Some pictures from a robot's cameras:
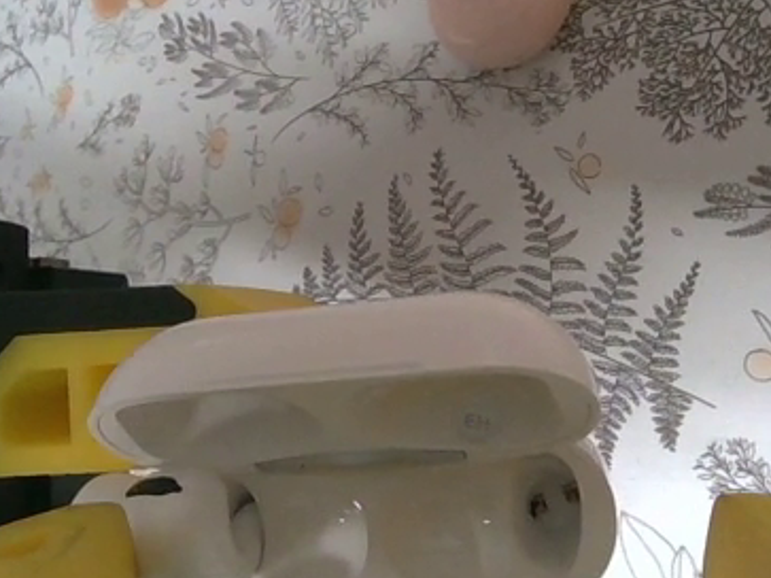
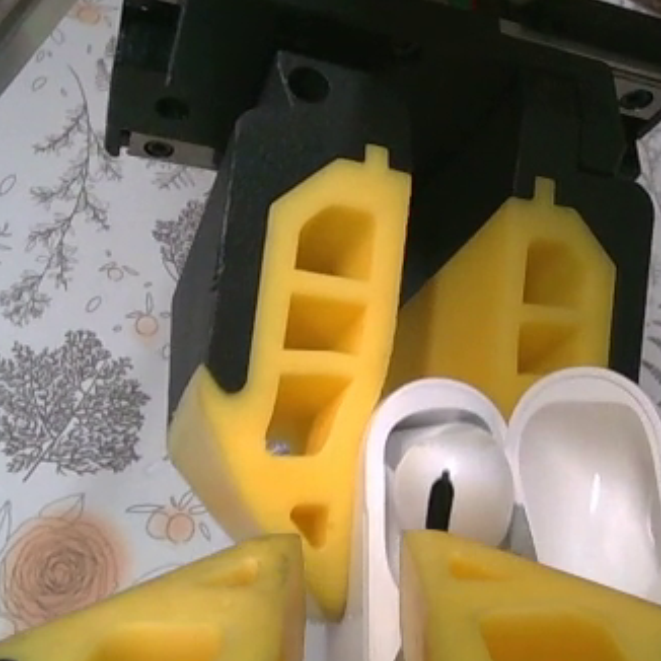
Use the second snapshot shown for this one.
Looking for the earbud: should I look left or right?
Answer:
right
